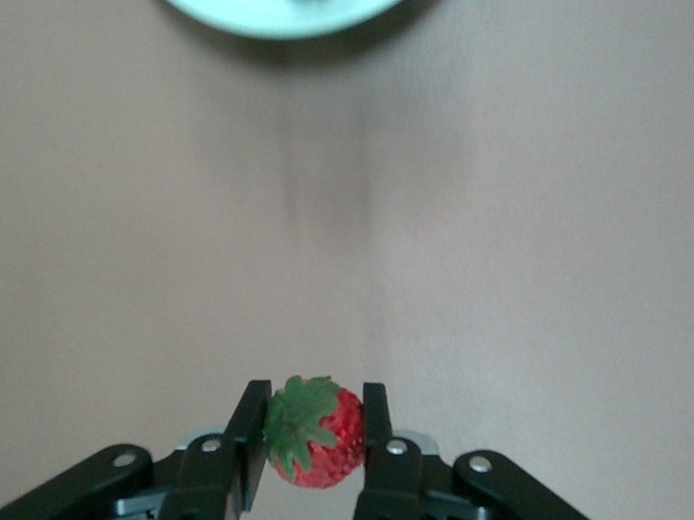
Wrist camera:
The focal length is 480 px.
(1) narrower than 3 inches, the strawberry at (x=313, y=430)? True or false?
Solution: True
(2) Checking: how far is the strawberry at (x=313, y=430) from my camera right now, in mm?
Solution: 130 millimeters
